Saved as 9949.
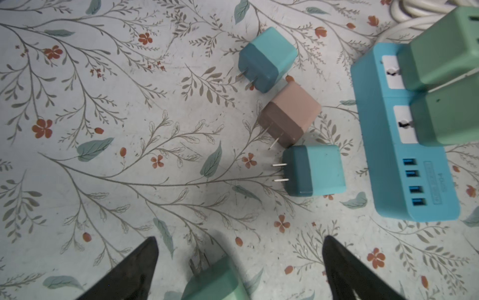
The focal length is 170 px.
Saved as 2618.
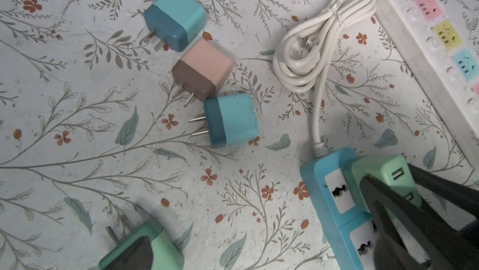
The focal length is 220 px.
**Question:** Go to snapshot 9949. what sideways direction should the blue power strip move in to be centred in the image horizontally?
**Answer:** left

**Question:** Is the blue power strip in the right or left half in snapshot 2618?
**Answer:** right

